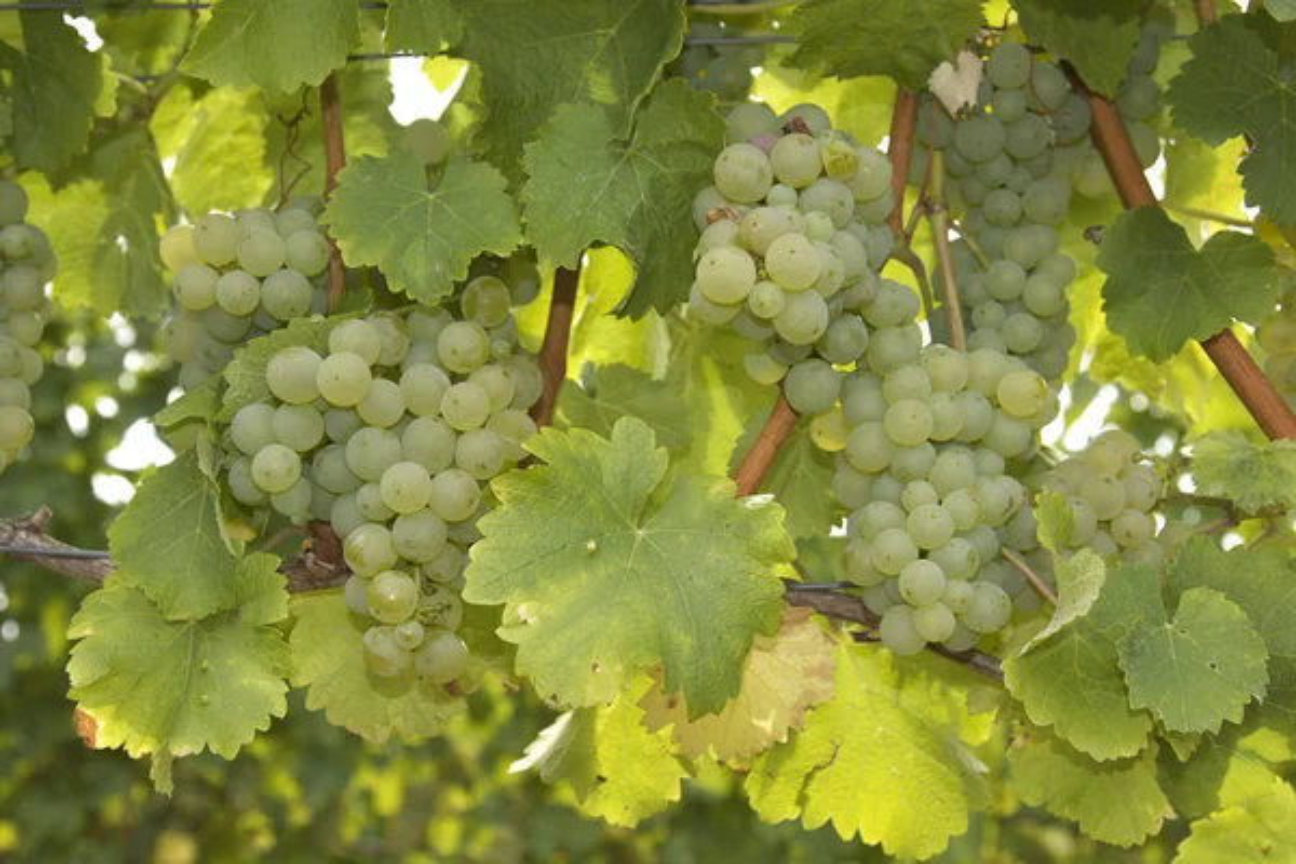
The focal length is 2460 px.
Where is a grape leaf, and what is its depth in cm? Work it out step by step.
Position in the image: (625, 569)
Edges: (482, 521), (776, 621)
Span in the image = √((776 − 482)² + (621 − 521)²) = 311 px
True span ≈ 10.8 cm
Distance from the camera = focal length × true span ÷ span in the image = 2460 × 10.8 ÷ 311 = 85.4 cm
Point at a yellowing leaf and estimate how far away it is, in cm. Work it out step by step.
Position in the image: (759, 696)
Edges: (677, 744), (834, 646)
Span in the image = √((834 − 677)² + (744 − 646)²) = 185 px
True span ≈ 7.0 cm
Distance from the camera = focal length × true span ÷ span in the image = 2460 × 7.0 ÷ 185 = 93.1 cm
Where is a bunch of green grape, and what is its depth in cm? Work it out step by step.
Position in the image: (396, 459)
Edges: (370, 666), (413, 312)
Span in the image = √((413 − 370)² + (666 − 312)²) = 357 px
True span ≈ 12.9 cm
Distance from the camera = focal length × true span ÷ span in the image = 2460 × 12.9 ÷ 357 = 88.9 cm
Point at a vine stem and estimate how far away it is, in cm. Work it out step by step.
Position in the image: (331, 176)
Edges: (331, 74), (335, 307)
Span in the image = √((335 − 331)² + (307 − 74)²) = 233 px
True span ≈ 9.3 cm
Distance from the camera = focal length × true span ÷ span in the image = 2460 × 9.3 ÷ 233 = 98.2 cm
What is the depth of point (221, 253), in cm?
93.1
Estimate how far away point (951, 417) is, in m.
0.896
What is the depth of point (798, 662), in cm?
92.8
